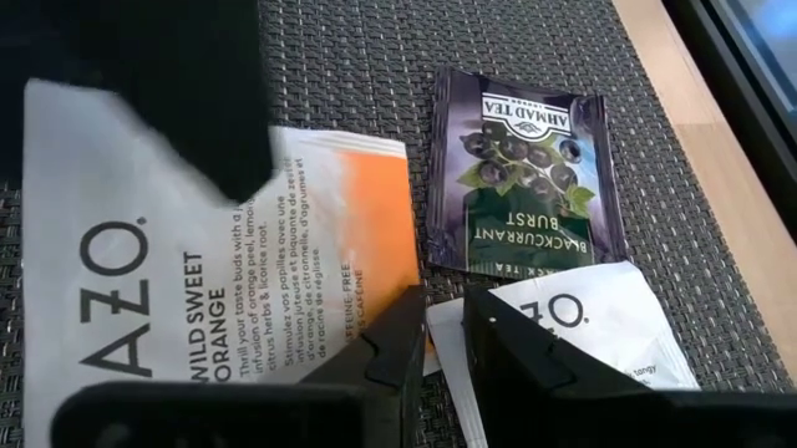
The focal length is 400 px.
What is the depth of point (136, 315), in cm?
9.0
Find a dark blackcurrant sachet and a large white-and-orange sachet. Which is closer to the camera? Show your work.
Dark blackcurrant sachet: at (517, 168), depth ~ 13.0 cm
Large white-and-orange sachet: at (187, 274), depth ~ 9.5 cm
Compare the depths: 9.5 < 13.0
Closer to the camera: large white-and-orange sachet
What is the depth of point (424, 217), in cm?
11.9
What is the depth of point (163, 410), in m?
0.036
